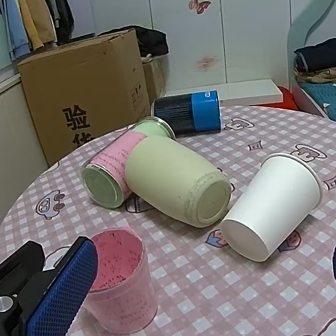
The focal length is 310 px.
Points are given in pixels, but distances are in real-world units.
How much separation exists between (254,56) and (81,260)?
177.9cm

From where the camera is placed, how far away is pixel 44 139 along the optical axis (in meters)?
1.274

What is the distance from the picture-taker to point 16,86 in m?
1.143

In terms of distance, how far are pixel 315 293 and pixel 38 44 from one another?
1.384 meters

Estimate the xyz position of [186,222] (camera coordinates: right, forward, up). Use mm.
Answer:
(18, 314, -55)

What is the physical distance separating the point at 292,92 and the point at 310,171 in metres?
1.551

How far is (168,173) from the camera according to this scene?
0.315 metres

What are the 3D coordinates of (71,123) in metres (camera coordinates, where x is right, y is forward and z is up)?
(-0.393, 1.215, 0.173)

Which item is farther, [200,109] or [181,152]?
[200,109]

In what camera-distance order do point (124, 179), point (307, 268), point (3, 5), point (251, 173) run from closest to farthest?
point (307, 268) → point (124, 179) → point (251, 173) → point (3, 5)

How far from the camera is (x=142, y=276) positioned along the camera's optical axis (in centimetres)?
21.2

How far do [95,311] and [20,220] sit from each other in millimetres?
245

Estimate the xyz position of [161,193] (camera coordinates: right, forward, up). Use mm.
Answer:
(-7, 318, -26)

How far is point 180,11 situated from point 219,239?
1.582 m

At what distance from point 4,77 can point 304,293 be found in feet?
4.476

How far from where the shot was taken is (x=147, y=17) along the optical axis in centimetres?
161.8

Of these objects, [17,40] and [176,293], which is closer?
[176,293]

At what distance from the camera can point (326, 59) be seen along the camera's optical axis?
136.4cm

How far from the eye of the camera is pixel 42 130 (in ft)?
4.107

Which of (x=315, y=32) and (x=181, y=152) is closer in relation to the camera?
(x=181, y=152)

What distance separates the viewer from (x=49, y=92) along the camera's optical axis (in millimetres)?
1151

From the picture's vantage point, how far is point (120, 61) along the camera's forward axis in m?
1.093

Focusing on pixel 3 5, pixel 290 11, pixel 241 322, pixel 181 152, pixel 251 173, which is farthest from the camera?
pixel 290 11
